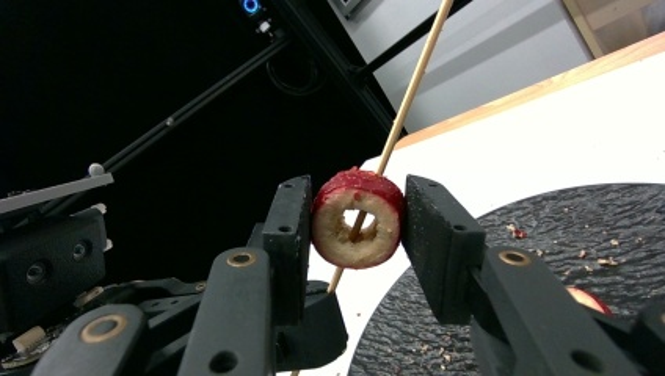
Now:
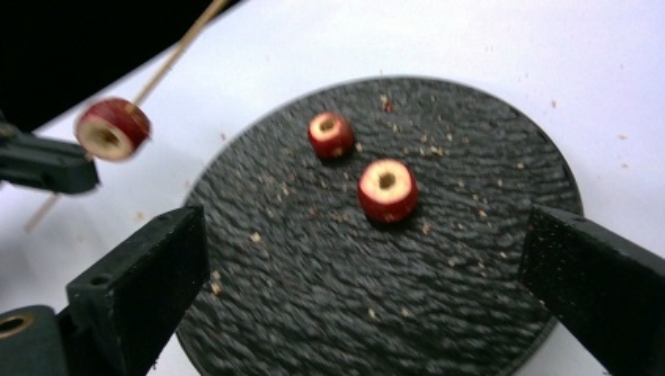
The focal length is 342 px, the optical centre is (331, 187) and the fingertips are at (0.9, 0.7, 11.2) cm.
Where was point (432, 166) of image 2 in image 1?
[611, 280]
